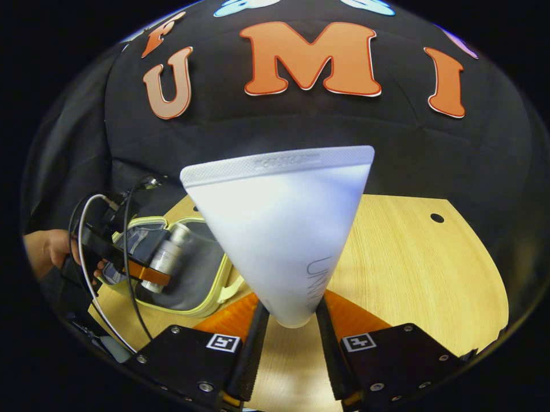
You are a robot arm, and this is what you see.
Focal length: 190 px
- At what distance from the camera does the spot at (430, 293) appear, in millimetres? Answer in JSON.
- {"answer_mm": 275}
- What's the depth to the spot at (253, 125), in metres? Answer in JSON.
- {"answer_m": 0.54}
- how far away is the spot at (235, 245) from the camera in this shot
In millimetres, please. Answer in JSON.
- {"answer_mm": 73}
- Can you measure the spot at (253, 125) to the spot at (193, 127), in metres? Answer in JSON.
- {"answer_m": 0.21}
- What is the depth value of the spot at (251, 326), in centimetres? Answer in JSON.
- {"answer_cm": 9}
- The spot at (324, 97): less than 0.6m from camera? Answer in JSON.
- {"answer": true}
